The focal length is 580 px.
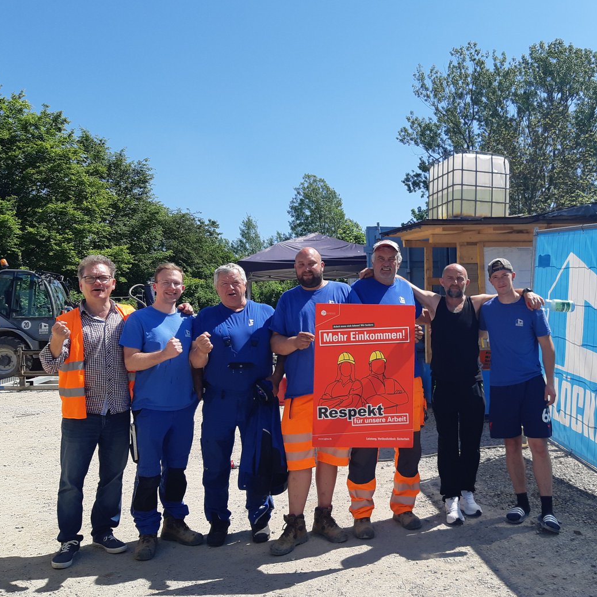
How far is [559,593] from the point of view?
3237 mm

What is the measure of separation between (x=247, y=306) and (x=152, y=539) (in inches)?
68.6

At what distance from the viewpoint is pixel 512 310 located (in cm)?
441

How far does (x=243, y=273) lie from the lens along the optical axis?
4.22m

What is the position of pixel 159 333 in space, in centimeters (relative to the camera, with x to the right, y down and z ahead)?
(-96, 24, 401)

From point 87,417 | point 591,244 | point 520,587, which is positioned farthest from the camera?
point 591,244

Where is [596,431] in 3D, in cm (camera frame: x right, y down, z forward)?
(245, 109, 470)

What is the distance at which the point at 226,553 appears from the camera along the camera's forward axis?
4.03 m

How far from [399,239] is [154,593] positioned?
6.74m

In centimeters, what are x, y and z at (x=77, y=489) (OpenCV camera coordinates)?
(-150, 130, 397)

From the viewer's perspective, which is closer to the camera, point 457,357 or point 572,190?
point 457,357

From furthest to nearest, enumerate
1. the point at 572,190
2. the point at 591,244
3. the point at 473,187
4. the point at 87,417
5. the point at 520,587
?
the point at 572,190
the point at 473,187
the point at 591,244
the point at 87,417
the point at 520,587

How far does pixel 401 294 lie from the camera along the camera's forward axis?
4.29 meters

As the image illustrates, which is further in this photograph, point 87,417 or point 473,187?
point 473,187

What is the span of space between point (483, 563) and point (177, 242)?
3657 cm

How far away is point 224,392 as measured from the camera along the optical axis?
4085 mm

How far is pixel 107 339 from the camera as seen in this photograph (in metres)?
4.08

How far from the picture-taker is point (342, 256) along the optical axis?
45.1 feet

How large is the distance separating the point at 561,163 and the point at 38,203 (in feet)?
93.1

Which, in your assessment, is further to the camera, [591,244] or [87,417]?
[591,244]

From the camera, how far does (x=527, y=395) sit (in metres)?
4.38

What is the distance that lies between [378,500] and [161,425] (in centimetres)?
211

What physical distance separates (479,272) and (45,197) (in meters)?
24.7
